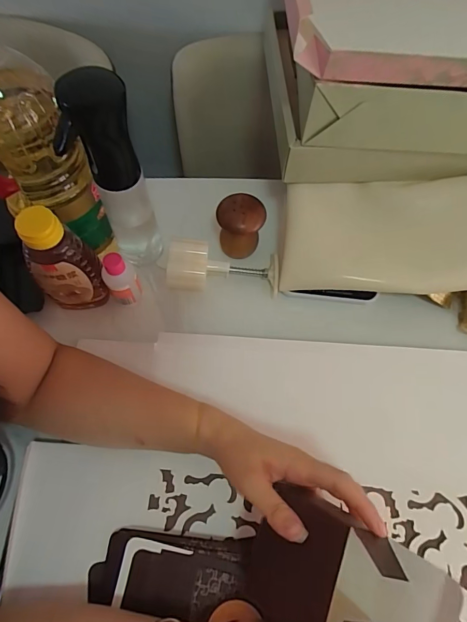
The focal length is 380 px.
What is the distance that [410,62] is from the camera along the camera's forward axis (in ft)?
1.197

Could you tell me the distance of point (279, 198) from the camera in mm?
600

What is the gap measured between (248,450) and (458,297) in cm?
35.8

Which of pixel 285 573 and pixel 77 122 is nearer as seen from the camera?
pixel 285 573

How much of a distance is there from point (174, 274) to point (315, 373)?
210 mm

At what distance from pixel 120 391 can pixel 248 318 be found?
208 mm

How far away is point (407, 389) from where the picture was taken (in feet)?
1.397

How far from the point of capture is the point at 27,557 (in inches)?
14.74

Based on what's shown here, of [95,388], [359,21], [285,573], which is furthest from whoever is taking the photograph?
[359,21]

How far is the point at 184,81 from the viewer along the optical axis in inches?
26.80

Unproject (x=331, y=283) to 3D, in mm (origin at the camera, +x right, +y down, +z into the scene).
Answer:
(124, -34, 484)

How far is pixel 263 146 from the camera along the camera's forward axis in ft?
2.554

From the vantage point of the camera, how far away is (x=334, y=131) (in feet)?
1.403

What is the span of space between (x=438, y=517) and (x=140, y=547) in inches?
11.56

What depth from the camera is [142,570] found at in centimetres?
34.9

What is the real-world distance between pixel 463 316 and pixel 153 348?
1.308 ft

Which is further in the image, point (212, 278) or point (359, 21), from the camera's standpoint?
point (359, 21)

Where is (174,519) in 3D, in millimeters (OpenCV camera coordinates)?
(-60, 210, 386)

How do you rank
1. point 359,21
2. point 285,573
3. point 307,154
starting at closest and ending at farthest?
point 285,573, point 307,154, point 359,21

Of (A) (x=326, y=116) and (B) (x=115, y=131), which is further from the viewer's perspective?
(A) (x=326, y=116)

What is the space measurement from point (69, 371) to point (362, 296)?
1.177ft

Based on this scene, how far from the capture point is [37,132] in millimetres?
362

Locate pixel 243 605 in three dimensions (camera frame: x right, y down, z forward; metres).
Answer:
(0.008, 0.252, 0.330)
